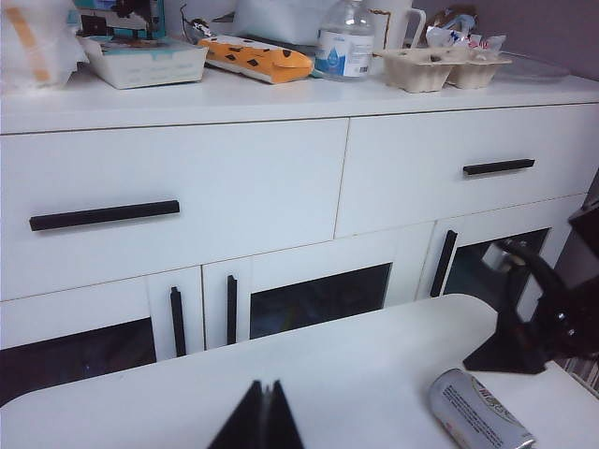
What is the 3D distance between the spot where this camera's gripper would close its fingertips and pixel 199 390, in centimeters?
49.1

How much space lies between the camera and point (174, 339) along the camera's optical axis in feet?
2.006

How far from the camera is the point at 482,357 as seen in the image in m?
0.444

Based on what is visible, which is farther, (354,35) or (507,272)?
(354,35)

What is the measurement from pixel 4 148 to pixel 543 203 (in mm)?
874

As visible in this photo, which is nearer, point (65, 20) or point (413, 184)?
point (65, 20)

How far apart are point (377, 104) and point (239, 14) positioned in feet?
1.244

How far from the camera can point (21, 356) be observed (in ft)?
1.727

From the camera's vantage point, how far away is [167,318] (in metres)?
0.590

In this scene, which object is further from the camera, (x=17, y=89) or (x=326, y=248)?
(x=326, y=248)

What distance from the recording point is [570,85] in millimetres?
768

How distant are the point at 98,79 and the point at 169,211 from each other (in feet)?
0.627

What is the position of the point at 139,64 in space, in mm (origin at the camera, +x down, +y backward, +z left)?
(-186, -491, 192)

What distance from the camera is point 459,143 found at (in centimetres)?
66.5

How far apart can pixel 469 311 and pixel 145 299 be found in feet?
1.685

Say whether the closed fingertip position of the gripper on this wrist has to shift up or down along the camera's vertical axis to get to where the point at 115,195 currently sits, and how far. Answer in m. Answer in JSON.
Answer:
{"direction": "up", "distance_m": 0.072}

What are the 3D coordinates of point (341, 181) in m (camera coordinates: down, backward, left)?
(-0.062, -0.601, -0.048)

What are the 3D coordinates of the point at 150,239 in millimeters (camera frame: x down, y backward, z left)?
(17, -521, 192)

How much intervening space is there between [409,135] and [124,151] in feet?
1.246

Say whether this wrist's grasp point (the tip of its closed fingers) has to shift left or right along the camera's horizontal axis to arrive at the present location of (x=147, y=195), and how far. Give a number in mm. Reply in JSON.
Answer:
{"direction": "left", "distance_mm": 175}

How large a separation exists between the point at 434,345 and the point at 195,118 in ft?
1.536

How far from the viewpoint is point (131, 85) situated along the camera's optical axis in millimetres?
498

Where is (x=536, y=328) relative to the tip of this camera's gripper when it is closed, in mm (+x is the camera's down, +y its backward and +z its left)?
(62, -320, -232)

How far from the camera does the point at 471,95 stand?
64.0 centimetres

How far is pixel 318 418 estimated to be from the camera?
1.696 ft
